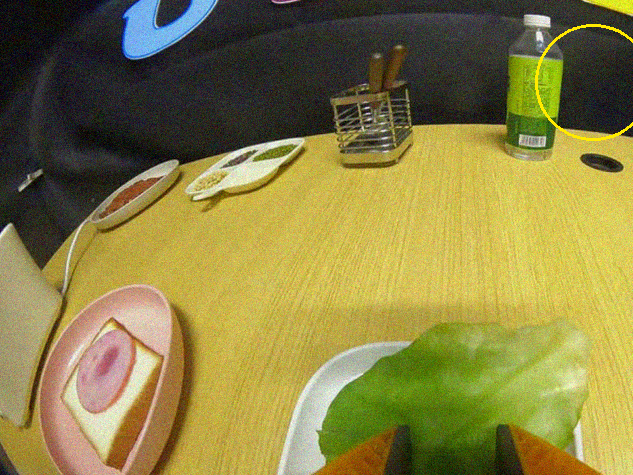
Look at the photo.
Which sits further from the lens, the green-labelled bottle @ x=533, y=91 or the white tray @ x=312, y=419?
the green-labelled bottle
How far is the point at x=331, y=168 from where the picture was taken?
18.3 inches
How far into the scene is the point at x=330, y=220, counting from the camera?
13.4 inches
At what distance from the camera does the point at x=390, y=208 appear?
13.0 inches
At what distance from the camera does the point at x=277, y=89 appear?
24.3 inches
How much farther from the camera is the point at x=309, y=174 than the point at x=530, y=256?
9.9 inches
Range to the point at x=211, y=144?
28.9 inches
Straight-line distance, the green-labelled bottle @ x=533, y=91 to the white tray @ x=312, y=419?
15.6 inches
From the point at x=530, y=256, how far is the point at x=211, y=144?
27.8 inches
